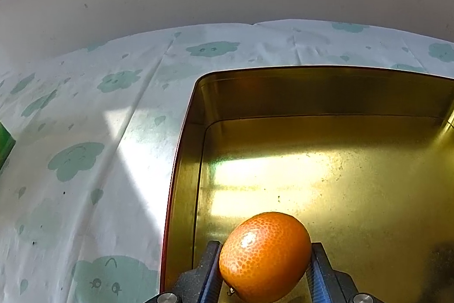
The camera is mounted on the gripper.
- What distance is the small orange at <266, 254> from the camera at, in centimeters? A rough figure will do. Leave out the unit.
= 10
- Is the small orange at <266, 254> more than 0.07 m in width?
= no
